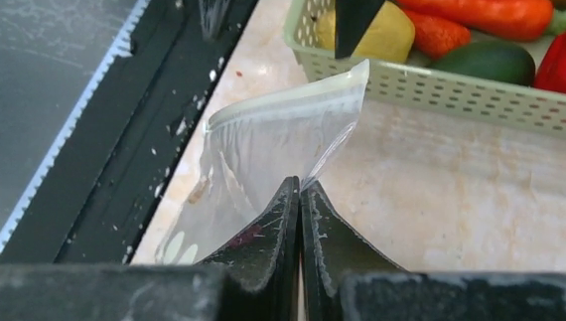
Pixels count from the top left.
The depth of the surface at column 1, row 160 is 0.447 meters.
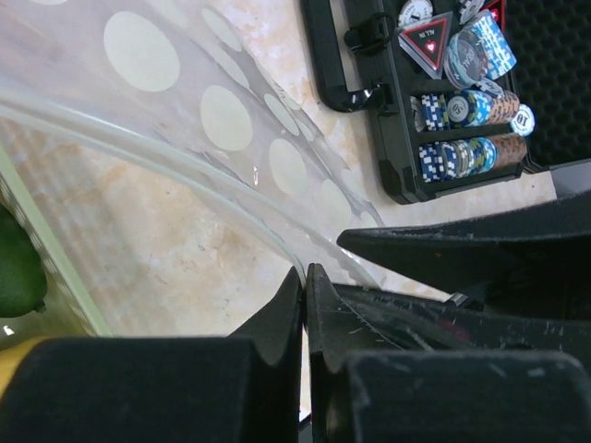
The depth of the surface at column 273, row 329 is 0.086 meters.
